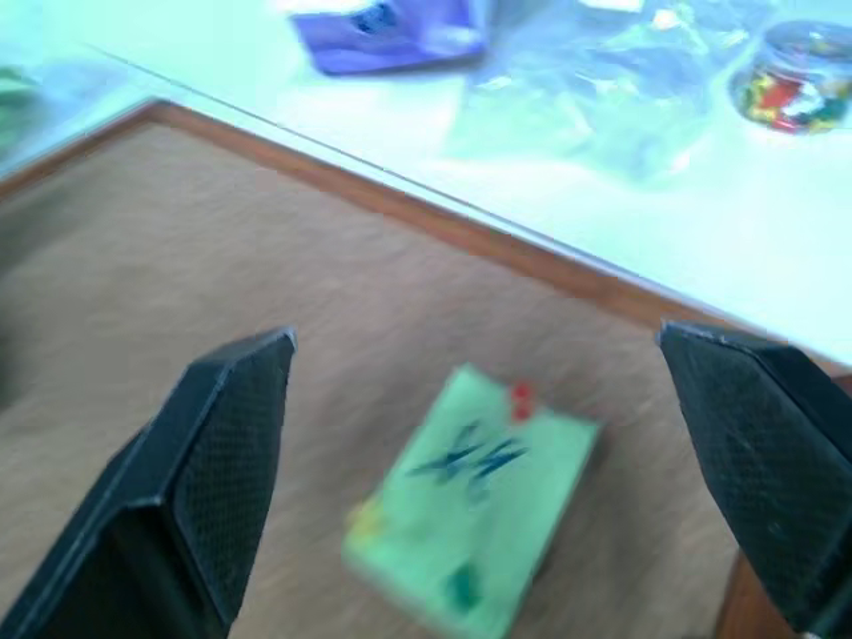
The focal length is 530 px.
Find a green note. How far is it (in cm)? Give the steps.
Location: (450, 535)
Endpoints: (413, 610), (511, 403)
Span in the image = √((511 − 413)² + (610 − 403)²) = 229 px
Real span ≈ 7.1 cm
Depth = focal length × real span ÷ span in the image = 530 × 7.1 ÷ 229 = 16.4 cm
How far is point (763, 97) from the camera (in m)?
0.30
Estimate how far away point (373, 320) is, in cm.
21.1
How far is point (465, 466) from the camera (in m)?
0.17
